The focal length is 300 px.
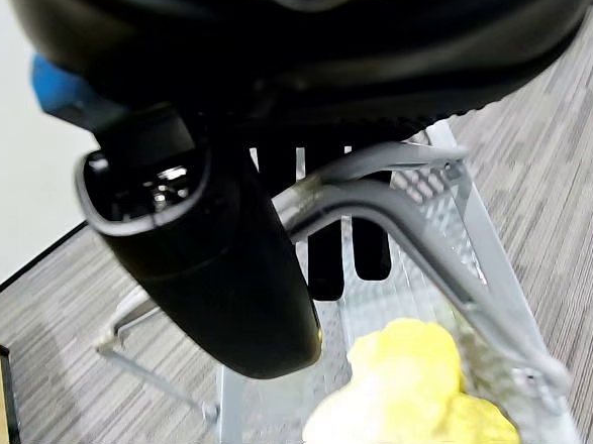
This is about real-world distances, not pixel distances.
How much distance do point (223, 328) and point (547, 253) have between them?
2.923 feet

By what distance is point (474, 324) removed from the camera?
0.400 ft

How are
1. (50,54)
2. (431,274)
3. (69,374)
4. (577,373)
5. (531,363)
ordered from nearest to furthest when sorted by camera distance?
(50,54) → (431,274) → (531,363) → (577,373) → (69,374)

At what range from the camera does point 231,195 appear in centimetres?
5.6

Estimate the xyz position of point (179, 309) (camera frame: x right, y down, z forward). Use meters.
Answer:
(-0.025, 0.019, 0.064)

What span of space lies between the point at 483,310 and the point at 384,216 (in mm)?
69

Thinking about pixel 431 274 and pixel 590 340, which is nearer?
pixel 431 274

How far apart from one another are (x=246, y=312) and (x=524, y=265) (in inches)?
33.85

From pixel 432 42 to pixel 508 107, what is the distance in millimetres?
1527

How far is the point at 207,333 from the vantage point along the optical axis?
0.225ft

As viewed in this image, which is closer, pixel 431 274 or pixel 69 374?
pixel 431 274

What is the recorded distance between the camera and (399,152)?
83 mm

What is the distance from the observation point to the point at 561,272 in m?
0.67

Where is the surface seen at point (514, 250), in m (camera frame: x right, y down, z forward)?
(0.547, 0.073, 0.759)

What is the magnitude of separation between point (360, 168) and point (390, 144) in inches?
0.41

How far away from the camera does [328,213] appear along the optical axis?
8.0 cm

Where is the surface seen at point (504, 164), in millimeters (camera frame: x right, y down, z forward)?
(677, -185, 1002)

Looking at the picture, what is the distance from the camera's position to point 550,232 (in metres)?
0.76

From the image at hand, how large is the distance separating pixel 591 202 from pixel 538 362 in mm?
898

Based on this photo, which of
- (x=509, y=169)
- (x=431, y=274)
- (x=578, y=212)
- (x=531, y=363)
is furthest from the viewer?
(x=509, y=169)

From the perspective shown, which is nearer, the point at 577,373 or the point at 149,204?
the point at 149,204

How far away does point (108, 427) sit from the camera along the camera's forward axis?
903mm

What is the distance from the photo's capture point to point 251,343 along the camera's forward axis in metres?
0.07
